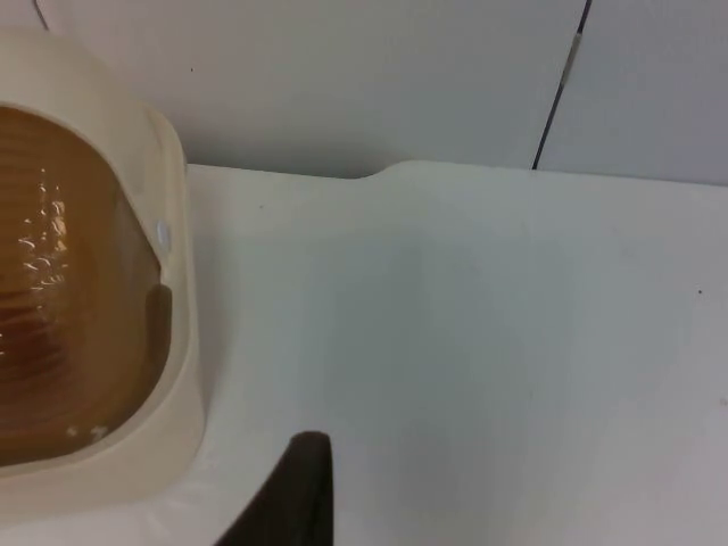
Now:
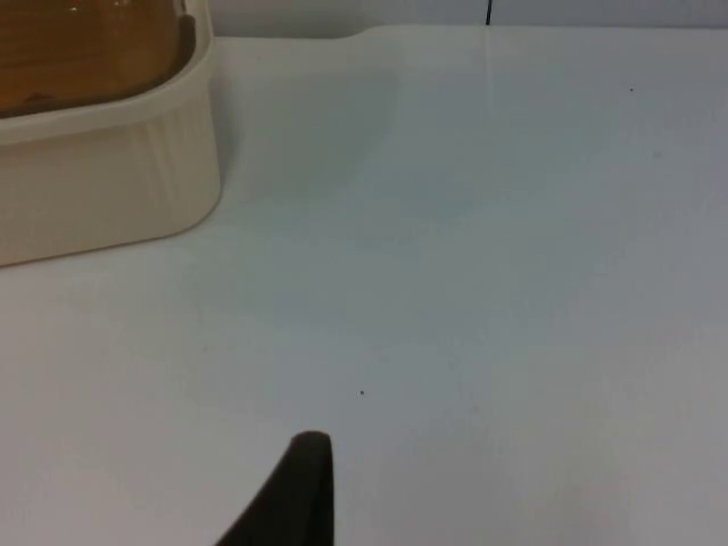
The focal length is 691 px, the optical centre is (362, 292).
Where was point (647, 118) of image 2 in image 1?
[717, 344]
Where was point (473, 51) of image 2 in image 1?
[516, 214]
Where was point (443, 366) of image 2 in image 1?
out of view
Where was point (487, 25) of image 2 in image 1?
[534, 170]
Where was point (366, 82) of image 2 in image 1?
[388, 256]
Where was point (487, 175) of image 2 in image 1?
[521, 423]
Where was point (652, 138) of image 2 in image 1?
[720, 376]
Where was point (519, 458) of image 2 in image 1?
out of view
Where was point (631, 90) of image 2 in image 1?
[701, 294]
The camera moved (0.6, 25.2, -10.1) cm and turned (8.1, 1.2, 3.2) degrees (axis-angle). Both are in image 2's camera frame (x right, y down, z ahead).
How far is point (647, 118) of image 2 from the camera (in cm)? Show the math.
In image 1: (717, 344)
Lens distortion: small
Without the rotation = (717, 344) rotated by (-8.1, -1.2, -3.2) degrees = (710, 423)
Shift in y = 423 - 118 = 305 px
Pixels from centre = 423 - 292 = 131 px
Depth = (focal length * move down - pixels from centre * move ahead) / shift = (691 * 25.2 - 131 * (-10.1)) / 305 = (17413.2 - (-1323.1)) / 305 = 18736.3 / 305 = 61.4 cm
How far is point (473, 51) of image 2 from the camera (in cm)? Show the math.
In image 1: (516, 214)
Lens distortion: small
Without the rotation = (516, 214) rotated by (-8.1, -1.2, -3.2) degrees = (498, 304)
Shift in y = 304 - 51 = 253 px
Pixels from centre = 304 - 292 = 12 px
Depth = (focal length * move down - pixels from centre * move ahead) / shift = (691 * 25.2 - 12 * (-10.1)) / 253 = (17413.2 - (-121.2)) / 253 = 17534.4 / 253 = 69.3 cm
